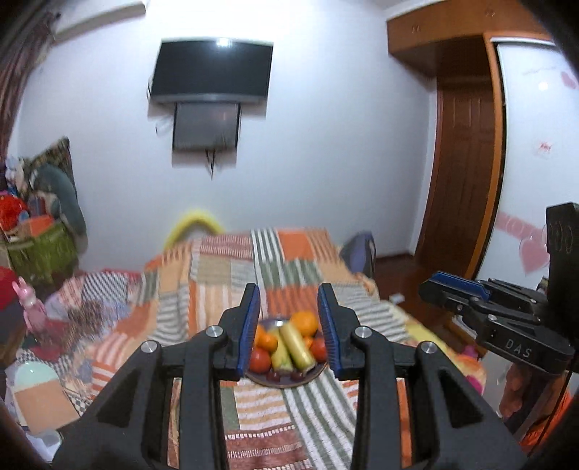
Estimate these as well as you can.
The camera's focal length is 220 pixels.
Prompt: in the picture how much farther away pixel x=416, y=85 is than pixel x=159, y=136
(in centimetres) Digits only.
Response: 49

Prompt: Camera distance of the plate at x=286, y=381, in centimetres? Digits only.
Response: 34

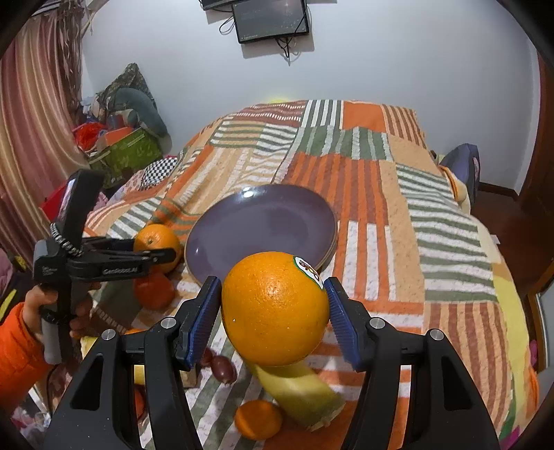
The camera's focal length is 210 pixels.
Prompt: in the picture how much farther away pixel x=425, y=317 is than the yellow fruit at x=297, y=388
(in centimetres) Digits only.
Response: 4

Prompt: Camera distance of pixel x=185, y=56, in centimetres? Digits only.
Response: 97

